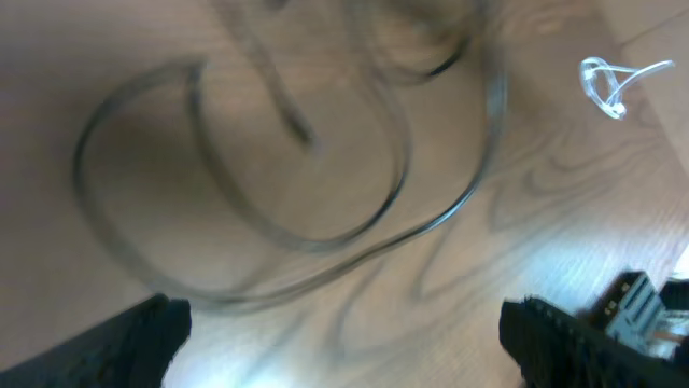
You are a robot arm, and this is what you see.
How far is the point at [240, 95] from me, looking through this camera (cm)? Close to 30.4 cm.
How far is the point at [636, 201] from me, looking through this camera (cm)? Close to 57.9 cm.
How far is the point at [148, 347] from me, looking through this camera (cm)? Close to 8.1 cm.
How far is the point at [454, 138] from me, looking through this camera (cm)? Close to 41.5 cm.
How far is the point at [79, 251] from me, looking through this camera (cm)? Close to 22.5 cm.
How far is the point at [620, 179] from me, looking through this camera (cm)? Close to 57.2 cm.
